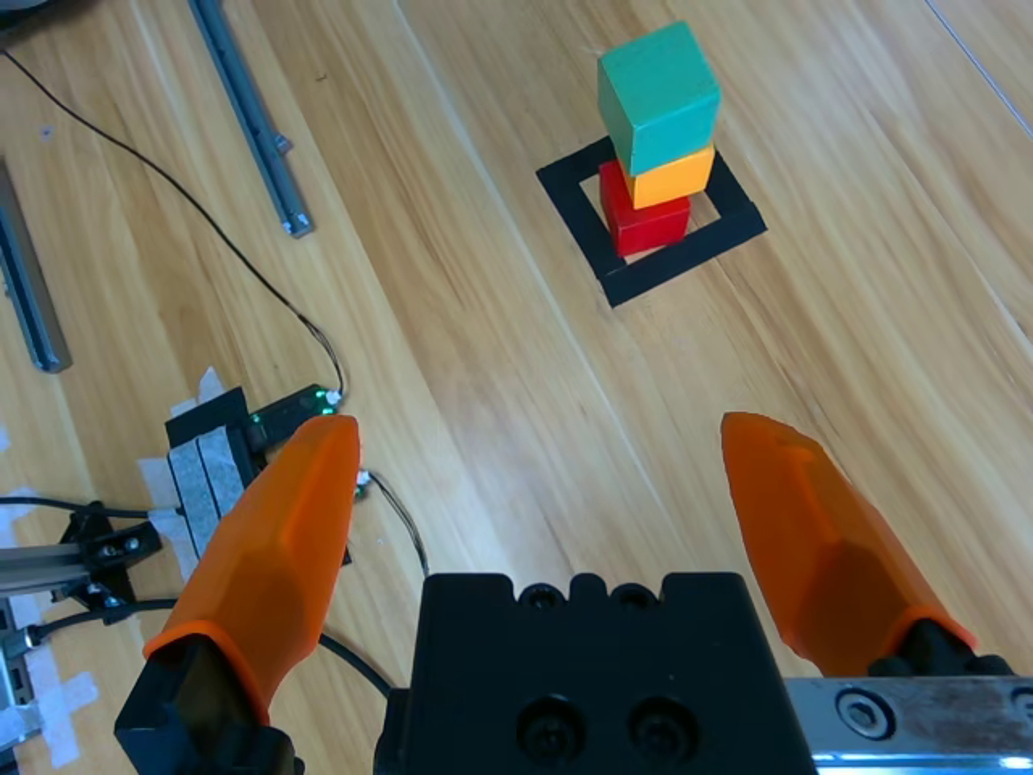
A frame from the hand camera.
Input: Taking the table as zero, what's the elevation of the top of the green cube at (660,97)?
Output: About 4.7 in
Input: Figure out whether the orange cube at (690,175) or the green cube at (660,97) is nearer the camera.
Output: The green cube
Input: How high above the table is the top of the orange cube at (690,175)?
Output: About 3.0 in
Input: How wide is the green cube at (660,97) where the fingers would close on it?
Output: About 2.1 in
